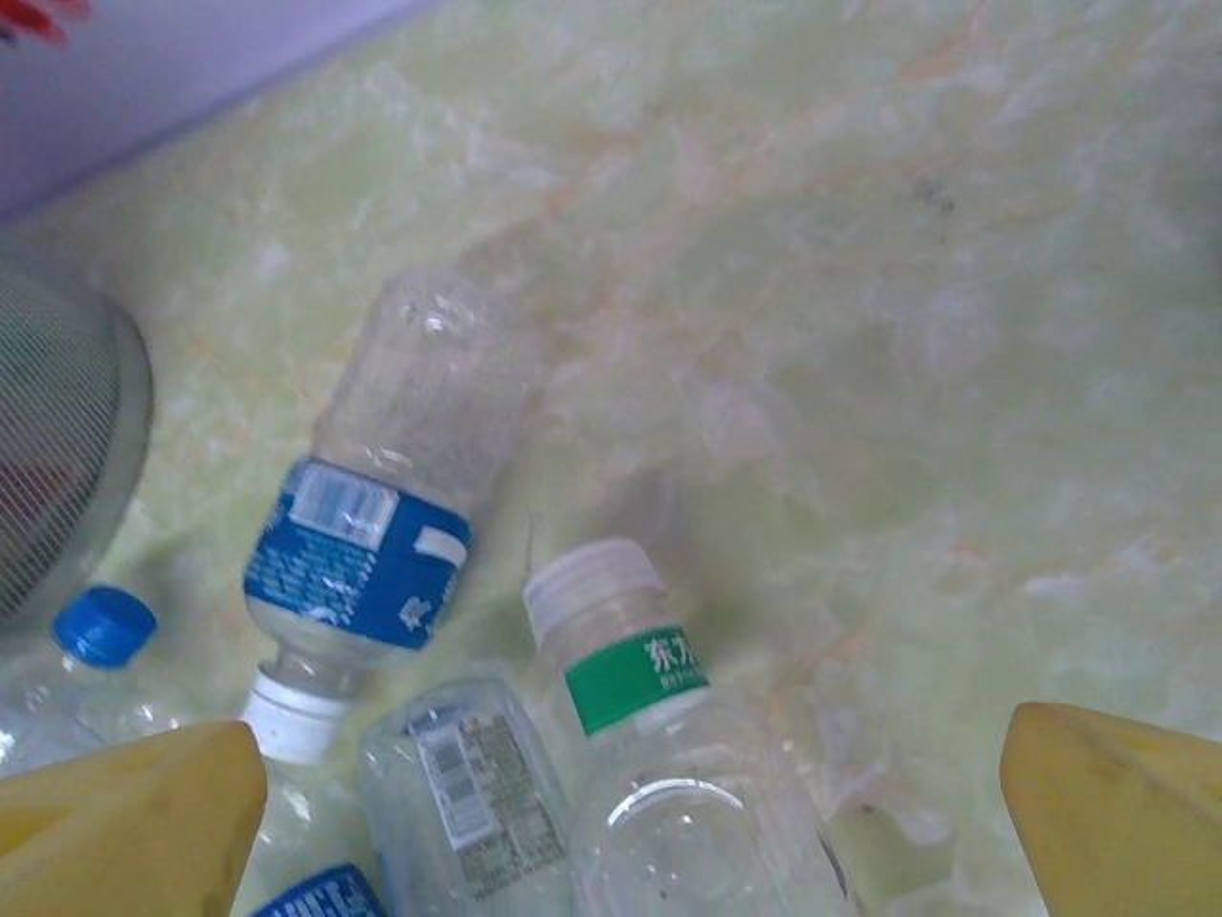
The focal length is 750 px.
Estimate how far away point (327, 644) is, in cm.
22.5
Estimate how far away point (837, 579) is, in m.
0.232
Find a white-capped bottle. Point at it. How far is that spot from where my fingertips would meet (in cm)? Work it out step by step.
Where the fingertips would meet: at (630, 751), depth ≈ 9.3 cm
White-capped bottle: at (363, 549), depth ≈ 22.1 cm
Forward = object depth - fingertip depth = 22.1 - 9.3 = 12.8 cm
Right of the fingertips ≈ -7.7 cm
Down from the fingertips ≈ -1.0 cm
Straight-line distance = sqrt(forward^2 + right^2 + down^2) = sqrt(12.8^2 + (-7.7)^2 + (-1.0)^2) = 15.0 cm
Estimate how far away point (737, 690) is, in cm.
23.0
